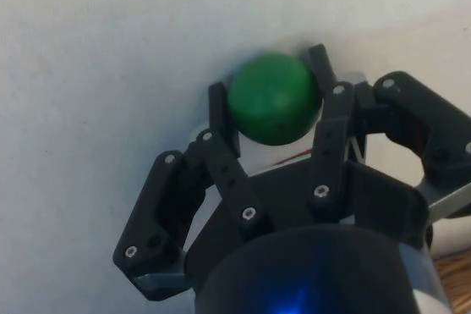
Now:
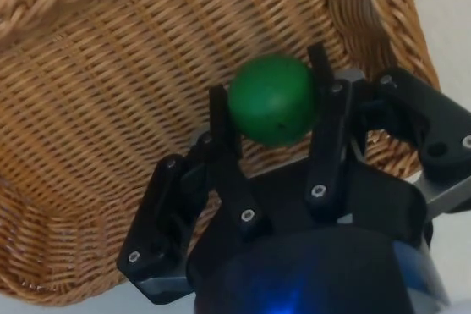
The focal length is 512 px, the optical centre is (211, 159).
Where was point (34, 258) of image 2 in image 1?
out of view
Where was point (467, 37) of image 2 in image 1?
out of view
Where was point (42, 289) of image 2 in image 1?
out of view
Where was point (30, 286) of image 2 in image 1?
out of view
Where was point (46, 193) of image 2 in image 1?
out of view
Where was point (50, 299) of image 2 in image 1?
out of view
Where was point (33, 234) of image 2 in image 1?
out of view
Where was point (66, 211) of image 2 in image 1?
out of view
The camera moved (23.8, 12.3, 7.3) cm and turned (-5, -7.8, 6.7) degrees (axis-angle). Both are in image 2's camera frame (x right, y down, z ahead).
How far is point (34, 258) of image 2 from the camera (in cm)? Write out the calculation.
Same point in image 1: out of view, so can't triangulate
Depth ≈ 36.2 cm
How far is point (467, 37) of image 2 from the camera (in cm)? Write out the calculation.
Same point in image 1: out of view, so can't triangulate
Depth ≈ 30.2 cm
